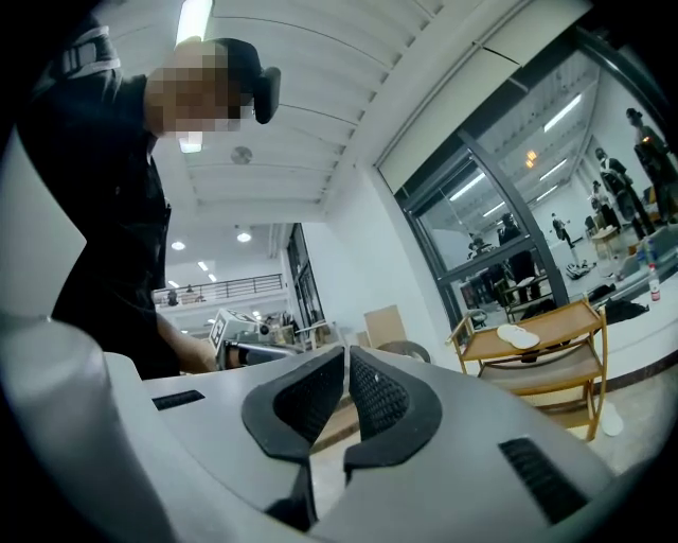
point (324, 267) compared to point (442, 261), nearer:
point (442, 261)
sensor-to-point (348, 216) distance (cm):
204
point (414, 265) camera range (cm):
135
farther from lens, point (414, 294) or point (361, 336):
point (361, 336)
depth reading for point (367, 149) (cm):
150
